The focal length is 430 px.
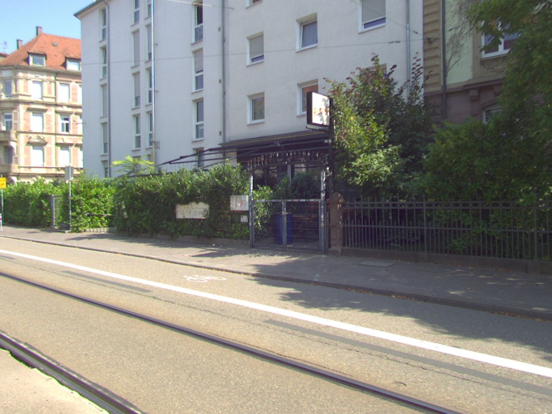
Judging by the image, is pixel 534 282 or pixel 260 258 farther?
pixel 260 258

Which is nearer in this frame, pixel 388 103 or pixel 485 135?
pixel 485 135

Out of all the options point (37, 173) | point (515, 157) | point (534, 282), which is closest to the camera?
point (534, 282)

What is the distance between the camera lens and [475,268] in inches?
354

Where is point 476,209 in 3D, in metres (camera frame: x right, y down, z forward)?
(4.19, 0.05, 9.04)

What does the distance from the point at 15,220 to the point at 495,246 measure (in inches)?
1015

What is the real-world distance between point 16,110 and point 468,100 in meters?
46.9

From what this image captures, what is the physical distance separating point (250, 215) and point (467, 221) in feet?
20.2

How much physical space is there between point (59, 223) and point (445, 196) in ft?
67.6

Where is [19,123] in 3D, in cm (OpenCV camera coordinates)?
(-2766, -874, 4566)

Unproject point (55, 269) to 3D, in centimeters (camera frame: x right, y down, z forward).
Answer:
(-508, 140, 988)

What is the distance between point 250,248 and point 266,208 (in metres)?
1.44

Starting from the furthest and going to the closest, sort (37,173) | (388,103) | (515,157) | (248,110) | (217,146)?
(37,173) > (217,146) > (248,110) > (388,103) > (515,157)

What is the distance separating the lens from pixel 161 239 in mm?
16078

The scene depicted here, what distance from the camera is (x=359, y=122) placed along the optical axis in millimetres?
11310

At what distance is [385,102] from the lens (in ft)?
41.7

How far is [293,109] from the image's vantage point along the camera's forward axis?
1931 centimetres

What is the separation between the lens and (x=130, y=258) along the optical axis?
1274 centimetres

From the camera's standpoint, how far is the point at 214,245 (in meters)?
14.1

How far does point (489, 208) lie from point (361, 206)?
121 inches

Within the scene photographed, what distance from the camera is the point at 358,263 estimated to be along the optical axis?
403 inches

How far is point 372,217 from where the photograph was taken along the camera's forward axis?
11.6 metres

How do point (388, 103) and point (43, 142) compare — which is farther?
point (43, 142)
